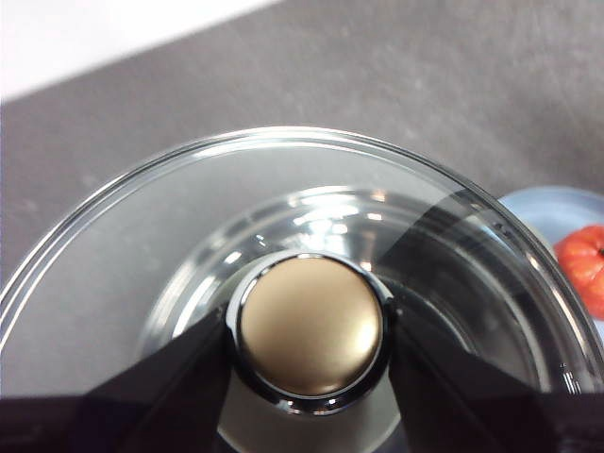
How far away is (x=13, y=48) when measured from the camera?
0.513m

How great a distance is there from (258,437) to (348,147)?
0.407 feet

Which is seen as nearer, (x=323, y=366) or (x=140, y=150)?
(x=323, y=366)

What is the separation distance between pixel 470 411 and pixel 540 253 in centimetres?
9.9

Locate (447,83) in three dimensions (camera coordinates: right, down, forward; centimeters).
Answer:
(18.2, -18.9, 56.5)

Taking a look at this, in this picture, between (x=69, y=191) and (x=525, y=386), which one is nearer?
(x=525, y=386)

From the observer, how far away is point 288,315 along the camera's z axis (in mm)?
115

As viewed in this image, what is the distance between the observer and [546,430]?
6.7 cm

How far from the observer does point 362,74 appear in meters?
0.582

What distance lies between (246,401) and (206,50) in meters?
0.606

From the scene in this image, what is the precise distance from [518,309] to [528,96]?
473 mm

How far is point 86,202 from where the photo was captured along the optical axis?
176 millimetres

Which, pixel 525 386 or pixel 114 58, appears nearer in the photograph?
pixel 525 386

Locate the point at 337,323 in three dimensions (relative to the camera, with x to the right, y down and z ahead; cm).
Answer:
(0.8, 2.6, 11.4)

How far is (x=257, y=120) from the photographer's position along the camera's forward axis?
541mm

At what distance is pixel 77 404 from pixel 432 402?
0.236 ft

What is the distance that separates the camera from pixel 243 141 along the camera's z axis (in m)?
0.190

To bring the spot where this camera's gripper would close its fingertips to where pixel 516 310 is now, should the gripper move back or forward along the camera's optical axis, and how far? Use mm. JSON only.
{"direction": "forward", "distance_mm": 32}

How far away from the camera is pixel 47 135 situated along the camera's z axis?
0.547 meters

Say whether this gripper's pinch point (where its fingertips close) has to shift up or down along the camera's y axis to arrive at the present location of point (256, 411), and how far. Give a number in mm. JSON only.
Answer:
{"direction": "down", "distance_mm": 25}

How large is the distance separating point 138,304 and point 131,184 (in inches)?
10.31

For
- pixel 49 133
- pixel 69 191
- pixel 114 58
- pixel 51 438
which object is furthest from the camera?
pixel 114 58

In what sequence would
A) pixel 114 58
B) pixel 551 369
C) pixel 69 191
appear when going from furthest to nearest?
pixel 114 58 → pixel 69 191 → pixel 551 369

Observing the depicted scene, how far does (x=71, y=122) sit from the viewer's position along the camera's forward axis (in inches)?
21.97

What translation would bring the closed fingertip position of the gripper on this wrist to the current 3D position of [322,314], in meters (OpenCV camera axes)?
(0.004, -0.003, -0.017)

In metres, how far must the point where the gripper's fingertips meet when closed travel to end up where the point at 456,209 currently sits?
0.083

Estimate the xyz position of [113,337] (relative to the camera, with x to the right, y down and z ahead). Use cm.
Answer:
(-18.1, 10.2, 39.8)
